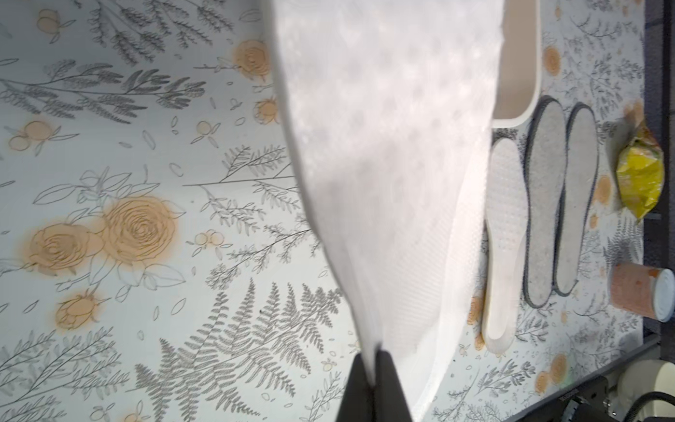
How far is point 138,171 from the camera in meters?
0.23

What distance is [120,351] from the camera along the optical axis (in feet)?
0.79

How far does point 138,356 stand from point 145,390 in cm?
2.3

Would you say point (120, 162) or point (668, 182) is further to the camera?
point (668, 182)

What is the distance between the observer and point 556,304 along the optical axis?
0.45 m

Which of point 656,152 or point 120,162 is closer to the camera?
point 120,162

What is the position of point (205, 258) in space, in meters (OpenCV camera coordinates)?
(-0.096, 0.032, 0.255)

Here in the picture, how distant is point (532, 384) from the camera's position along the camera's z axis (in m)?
0.43

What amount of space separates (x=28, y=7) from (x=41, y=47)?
0.02 metres

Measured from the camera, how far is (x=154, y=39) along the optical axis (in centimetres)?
22.8

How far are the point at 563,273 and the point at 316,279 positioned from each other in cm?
36.7

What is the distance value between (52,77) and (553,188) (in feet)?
1.69

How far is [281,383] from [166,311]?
0.11 m

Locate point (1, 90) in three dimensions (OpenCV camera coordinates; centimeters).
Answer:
(-19.3, -6.6, 20.2)

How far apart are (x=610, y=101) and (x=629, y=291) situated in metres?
0.28

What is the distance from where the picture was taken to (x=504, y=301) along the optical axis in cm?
39.3

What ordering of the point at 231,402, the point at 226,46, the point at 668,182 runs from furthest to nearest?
the point at 668,182 → the point at 231,402 → the point at 226,46

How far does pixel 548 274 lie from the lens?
428mm

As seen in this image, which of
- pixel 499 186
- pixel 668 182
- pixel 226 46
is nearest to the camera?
pixel 226 46

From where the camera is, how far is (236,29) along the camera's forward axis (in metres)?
0.25

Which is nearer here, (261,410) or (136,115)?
(136,115)

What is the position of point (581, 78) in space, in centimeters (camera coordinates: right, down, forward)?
(36.5, -18.5, 44.1)

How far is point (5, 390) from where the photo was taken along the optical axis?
0.718 ft
